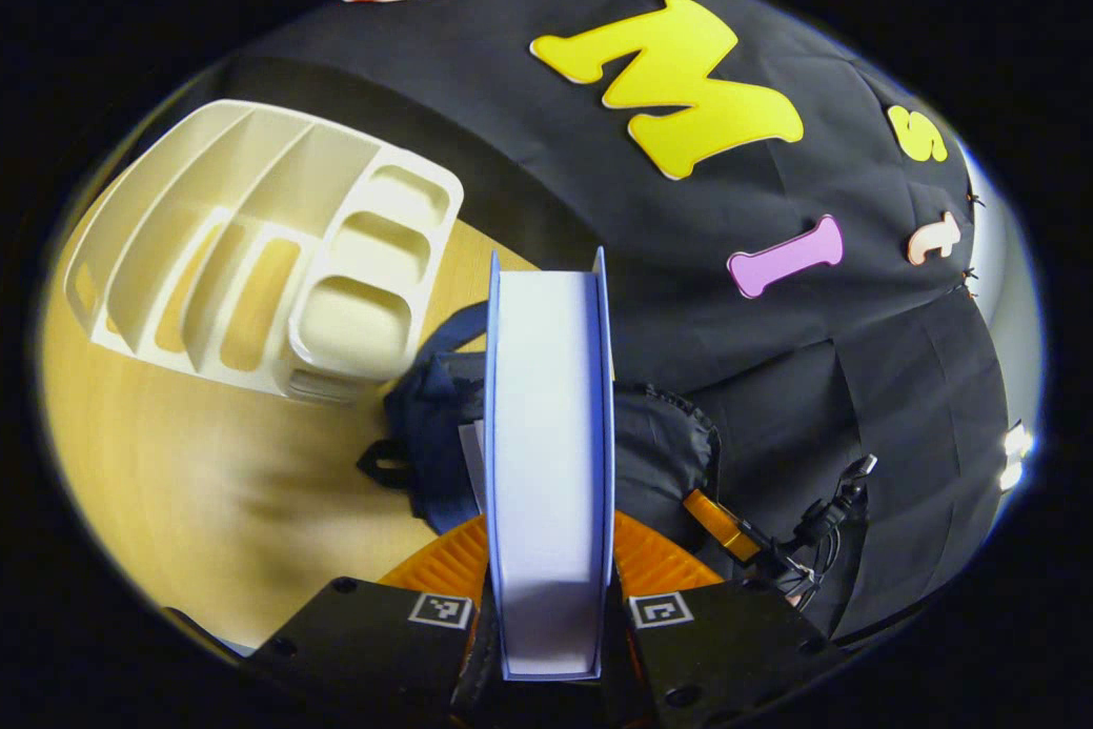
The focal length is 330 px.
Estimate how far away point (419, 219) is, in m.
0.243
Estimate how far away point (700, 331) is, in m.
0.718
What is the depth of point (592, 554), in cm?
9.8
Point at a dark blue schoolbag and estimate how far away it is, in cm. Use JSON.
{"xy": [423, 421], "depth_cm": 34.7}
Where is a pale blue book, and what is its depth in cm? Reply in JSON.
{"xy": [547, 464], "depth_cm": 10.6}
